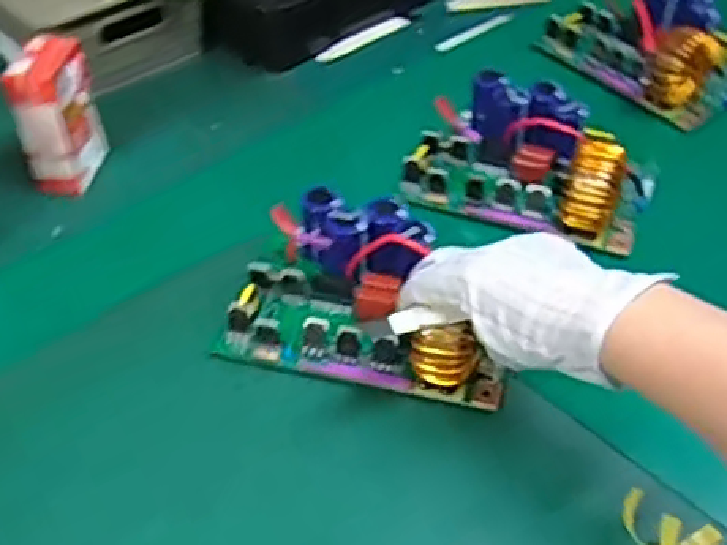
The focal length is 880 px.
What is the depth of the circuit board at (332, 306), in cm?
59.4
